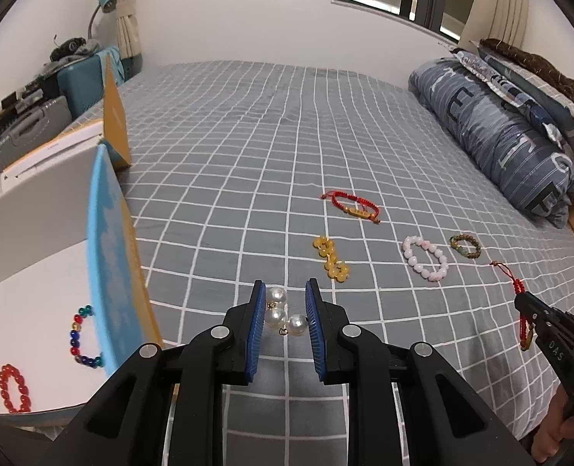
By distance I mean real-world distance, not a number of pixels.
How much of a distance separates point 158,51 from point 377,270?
1.371 m

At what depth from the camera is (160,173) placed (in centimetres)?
34.4

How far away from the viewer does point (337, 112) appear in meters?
0.660

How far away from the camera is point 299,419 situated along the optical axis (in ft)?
0.483

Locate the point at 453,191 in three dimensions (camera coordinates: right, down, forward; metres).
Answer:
(0.373, -0.092, 0.427)

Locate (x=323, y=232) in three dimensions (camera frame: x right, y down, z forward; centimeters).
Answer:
(4.5, 0.0, 29.1)

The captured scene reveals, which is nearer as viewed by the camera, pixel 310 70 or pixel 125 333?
pixel 125 333

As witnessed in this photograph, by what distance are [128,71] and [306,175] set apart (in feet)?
4.032

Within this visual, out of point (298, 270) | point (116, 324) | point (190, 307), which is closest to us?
point (116, 324)

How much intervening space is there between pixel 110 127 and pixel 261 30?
3.278ft

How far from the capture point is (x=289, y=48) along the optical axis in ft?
2.796

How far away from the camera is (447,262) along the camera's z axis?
10.92 inches

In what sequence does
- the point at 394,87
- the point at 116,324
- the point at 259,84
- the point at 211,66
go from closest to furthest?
the point at 116,324 → the point at 259,84 → the point at 211,66 → the point at 394,87

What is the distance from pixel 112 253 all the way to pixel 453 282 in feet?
1.222

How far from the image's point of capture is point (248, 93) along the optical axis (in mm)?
710

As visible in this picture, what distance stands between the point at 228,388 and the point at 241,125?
20.85 inches

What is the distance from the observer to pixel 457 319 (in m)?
0.219

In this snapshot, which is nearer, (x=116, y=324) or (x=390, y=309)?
(x=116, y=324)

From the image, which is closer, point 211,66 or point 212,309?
point 212,309

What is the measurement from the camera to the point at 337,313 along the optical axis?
9.0cm

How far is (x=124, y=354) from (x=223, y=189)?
0.276 meters

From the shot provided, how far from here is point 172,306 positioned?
204 millimetres

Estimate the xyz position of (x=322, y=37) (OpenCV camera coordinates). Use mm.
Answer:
(169, -901, 801)
